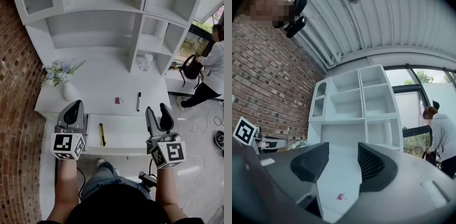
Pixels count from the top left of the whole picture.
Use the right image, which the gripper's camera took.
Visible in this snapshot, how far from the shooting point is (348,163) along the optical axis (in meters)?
0.675

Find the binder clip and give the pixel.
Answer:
(341, 197)

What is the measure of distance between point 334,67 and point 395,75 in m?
1.513

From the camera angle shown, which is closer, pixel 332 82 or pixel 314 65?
pixel 332 82

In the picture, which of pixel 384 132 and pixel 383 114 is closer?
pixel 383 114

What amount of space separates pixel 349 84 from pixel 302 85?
740 millimetres

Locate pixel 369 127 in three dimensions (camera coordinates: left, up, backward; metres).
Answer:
(-0.317, -0.202, -0.792)

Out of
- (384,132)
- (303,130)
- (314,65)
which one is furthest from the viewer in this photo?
(314,65)

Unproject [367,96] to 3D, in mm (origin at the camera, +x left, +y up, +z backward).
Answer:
(-287, 188, -789)

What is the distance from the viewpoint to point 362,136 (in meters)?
0.795

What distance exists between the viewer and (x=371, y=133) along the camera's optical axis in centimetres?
76.4

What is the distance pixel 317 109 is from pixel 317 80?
0.721 metres

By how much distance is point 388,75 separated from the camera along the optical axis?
4.150 feet

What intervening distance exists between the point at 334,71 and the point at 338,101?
99.7cm

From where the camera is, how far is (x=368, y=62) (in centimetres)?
114.6

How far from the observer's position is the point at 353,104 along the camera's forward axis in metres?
0.904

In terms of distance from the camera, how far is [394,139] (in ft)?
1.689

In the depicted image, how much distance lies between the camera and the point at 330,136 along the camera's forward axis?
0.954 metres
